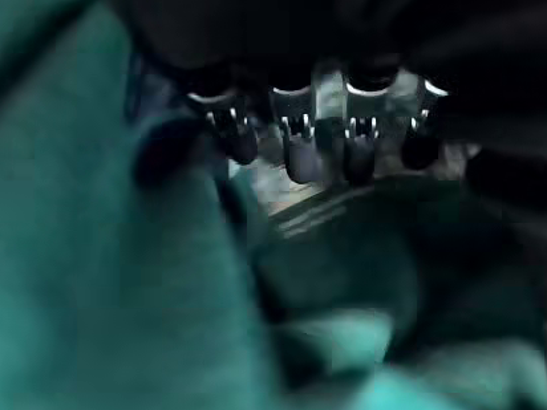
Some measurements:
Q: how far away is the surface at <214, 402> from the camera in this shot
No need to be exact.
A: around 0.07 m
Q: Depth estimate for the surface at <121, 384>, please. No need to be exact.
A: around 0.07 m
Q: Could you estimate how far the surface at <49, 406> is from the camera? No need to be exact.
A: around 0.07 m
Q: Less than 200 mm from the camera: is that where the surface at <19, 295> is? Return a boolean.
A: true
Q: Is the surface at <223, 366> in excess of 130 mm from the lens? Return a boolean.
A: false
